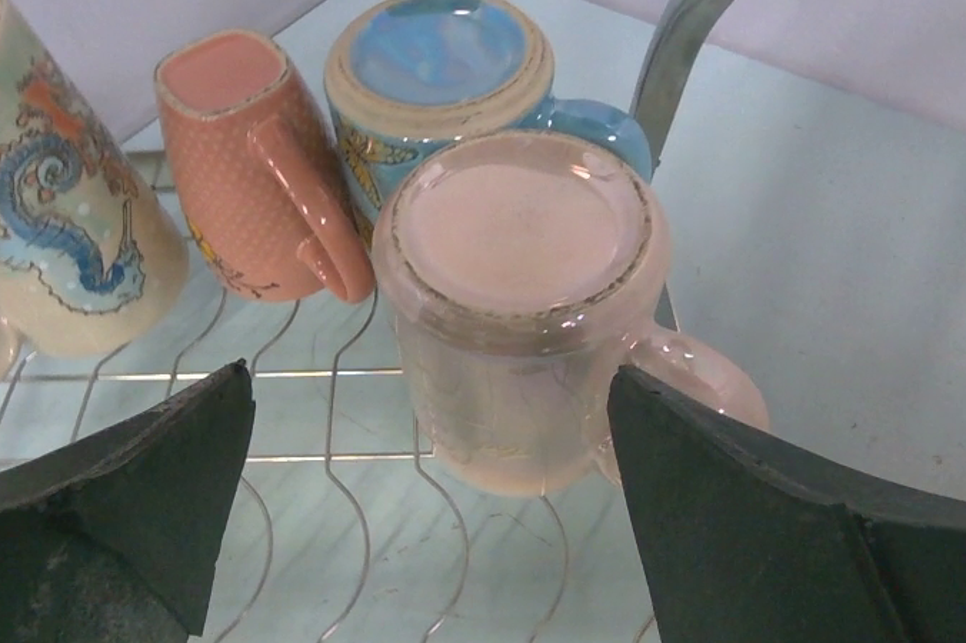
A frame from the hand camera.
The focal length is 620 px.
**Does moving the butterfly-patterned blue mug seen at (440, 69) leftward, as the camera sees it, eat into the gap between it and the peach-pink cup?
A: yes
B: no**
A

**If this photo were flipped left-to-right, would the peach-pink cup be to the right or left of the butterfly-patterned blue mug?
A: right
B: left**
A

